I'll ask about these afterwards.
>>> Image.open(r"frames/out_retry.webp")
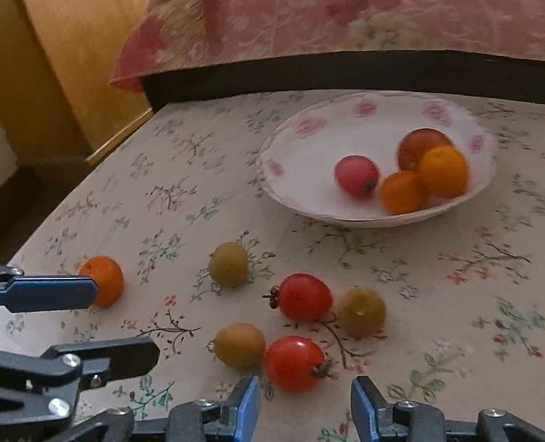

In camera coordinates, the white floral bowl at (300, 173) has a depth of 12 in.
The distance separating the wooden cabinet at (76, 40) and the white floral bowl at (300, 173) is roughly 29 in.
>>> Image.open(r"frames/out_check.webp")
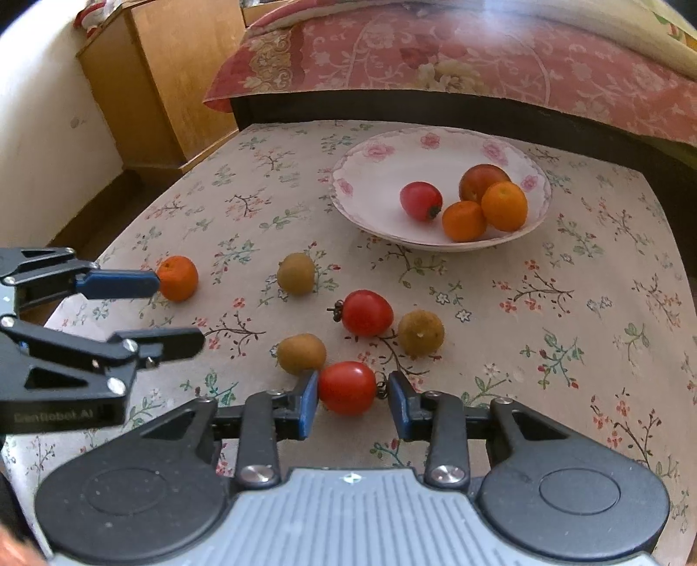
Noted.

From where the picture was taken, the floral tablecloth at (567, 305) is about 7 in away.
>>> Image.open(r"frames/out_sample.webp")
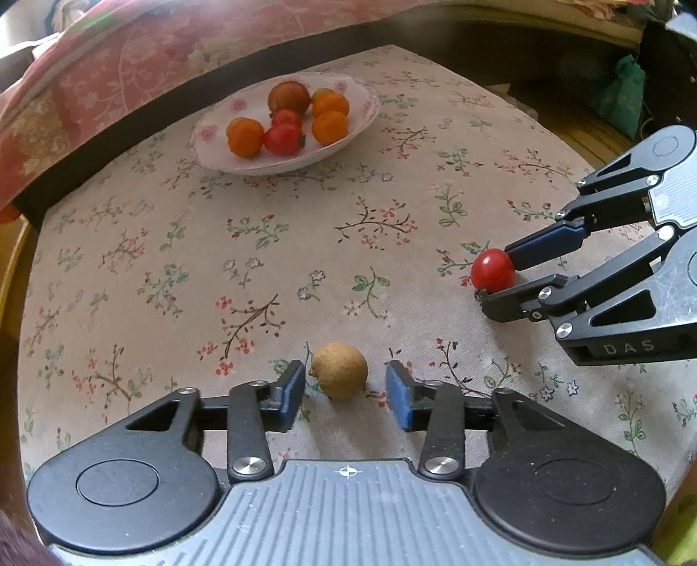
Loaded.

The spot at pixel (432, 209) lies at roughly 9 in from the camera.
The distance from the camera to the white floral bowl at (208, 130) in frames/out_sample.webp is 11 in.
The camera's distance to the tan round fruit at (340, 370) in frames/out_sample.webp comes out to 6 in.
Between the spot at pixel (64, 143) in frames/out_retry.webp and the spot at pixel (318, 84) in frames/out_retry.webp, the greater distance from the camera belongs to the spot at pixel (64, 143) in frames/out_retry.webp.
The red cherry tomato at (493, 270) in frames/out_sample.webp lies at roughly 7 in from the camera.
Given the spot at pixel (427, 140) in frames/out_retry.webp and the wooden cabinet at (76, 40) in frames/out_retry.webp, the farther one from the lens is the wooden cabinet at (76, 40) in frames/out_retry.webp.
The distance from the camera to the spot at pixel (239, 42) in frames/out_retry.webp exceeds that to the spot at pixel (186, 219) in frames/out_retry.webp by 5 in.
